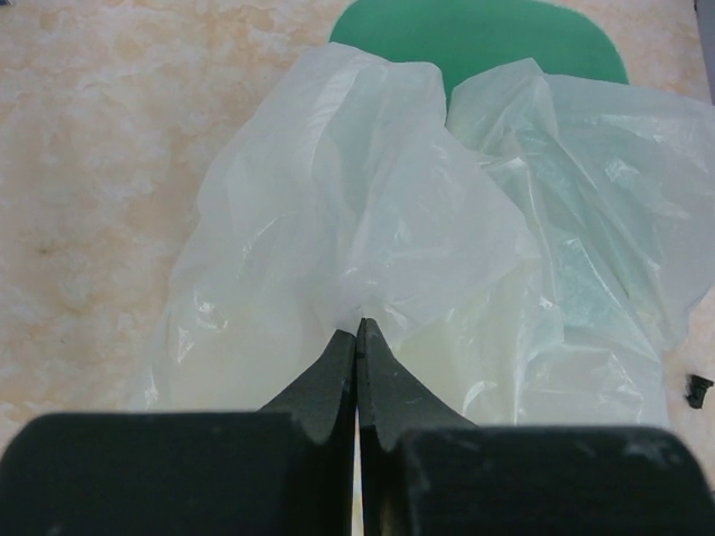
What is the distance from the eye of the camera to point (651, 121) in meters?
0.256

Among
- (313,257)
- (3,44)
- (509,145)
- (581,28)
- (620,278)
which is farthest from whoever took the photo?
(3,44)

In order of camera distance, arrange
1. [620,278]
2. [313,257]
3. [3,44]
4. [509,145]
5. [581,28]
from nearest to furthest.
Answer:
[313,257], [509,145], [620,278], [581,28], [3,44]

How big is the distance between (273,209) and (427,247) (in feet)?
0.205

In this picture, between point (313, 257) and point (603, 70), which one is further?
point (603, 70)

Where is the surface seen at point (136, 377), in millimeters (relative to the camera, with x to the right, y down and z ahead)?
(-202, 101, 440)

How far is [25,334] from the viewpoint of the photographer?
42.4 cm

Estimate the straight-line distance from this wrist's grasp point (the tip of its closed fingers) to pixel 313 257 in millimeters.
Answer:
46

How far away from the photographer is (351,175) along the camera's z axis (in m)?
0.188

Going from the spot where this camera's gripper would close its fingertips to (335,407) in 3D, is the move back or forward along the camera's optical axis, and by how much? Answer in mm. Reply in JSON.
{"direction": "back", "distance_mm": 68}

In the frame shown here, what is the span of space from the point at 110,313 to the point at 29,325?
6.6cm

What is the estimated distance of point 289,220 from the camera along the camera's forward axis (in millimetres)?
189

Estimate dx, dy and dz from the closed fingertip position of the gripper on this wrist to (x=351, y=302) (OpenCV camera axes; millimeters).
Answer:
(-3, -7, 21)

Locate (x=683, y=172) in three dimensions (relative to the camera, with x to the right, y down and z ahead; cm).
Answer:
(17.5, -5.1, 25.6)

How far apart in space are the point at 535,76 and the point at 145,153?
0.370m

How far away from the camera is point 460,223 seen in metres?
0.196

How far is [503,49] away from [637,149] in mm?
108

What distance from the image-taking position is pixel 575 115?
0.833 feet

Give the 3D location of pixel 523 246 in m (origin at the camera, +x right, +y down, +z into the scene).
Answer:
(0.071, -0.009, 0.207)

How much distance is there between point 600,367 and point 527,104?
0.465 feet

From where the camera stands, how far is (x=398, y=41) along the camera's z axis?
27.7 cm

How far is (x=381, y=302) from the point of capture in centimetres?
17.4

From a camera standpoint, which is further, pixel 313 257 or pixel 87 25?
pixel 87 25

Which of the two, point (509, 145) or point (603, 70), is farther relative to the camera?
point (603, 70)

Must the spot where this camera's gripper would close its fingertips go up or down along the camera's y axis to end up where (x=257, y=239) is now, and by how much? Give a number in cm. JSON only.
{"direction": "up", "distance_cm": 3.1}

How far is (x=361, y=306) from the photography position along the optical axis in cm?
17.1

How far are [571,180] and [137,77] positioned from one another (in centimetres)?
42.1
